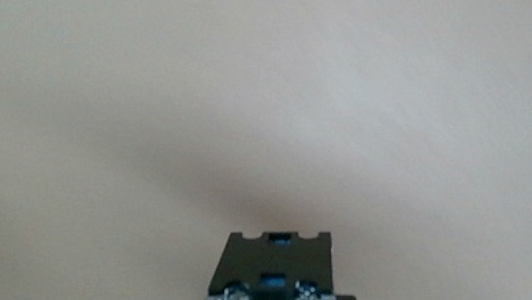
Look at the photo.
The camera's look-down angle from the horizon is 82 degrees.
